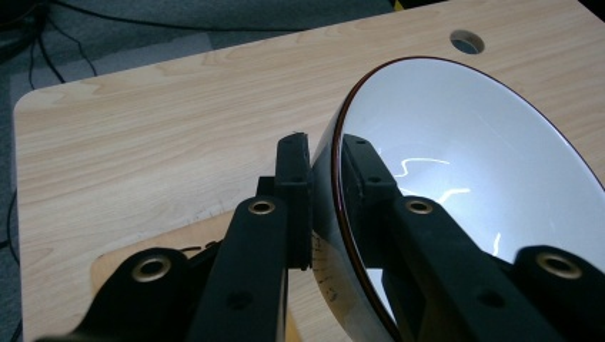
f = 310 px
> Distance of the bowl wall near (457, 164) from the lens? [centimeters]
17.5 centimeters.
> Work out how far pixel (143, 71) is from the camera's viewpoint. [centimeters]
35.2 centimeters.
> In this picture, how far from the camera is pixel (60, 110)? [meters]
0.318 meters.
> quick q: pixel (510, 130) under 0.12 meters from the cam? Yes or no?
No.
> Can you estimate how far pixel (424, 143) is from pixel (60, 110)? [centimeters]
35.4 centimeters.
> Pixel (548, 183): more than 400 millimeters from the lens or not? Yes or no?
No.
